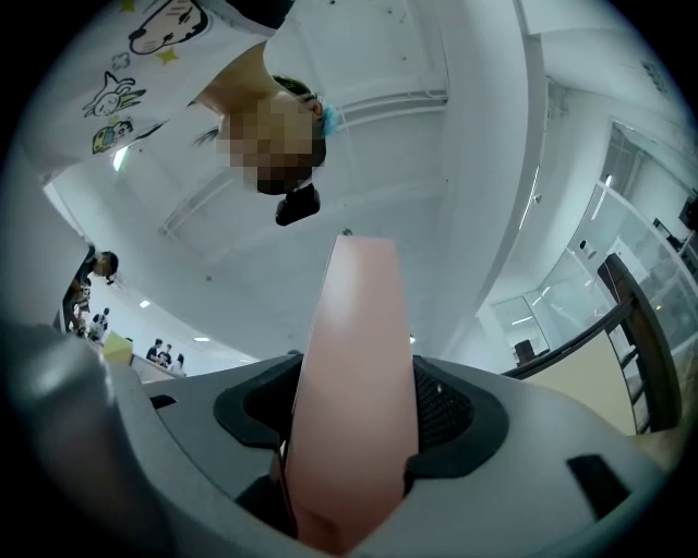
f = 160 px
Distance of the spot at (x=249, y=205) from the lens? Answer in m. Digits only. 2.285
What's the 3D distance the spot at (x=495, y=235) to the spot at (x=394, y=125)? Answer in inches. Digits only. 71.4
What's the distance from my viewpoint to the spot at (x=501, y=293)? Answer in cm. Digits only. 271.7
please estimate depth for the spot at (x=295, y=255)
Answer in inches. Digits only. 123.4
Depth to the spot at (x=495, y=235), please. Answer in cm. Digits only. 145.4
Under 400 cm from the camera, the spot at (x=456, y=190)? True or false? True
